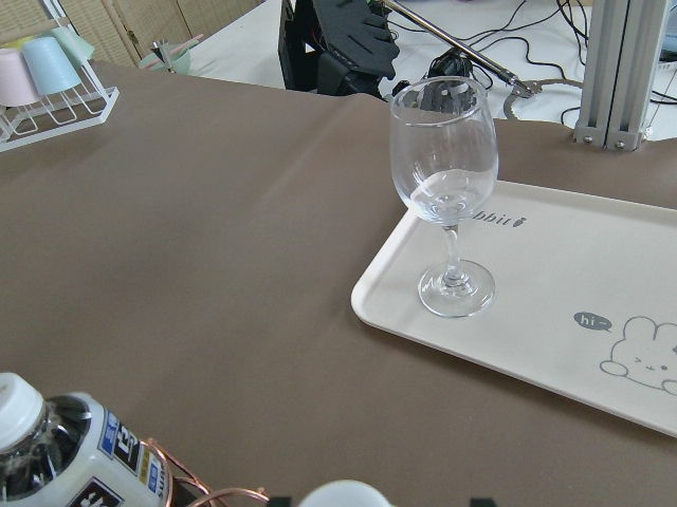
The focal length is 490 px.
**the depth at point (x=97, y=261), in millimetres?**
roughly 622 millimetres

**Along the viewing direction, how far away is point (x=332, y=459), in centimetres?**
roughly 37.4 centimetres

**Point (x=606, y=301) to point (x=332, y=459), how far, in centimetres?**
roughly 26.2 centimetres

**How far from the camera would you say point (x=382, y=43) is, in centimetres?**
roughly 89.1 centimetres

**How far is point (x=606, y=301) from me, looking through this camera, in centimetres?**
roughly 41.4 centimetres

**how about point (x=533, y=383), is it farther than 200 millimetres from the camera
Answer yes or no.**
yes

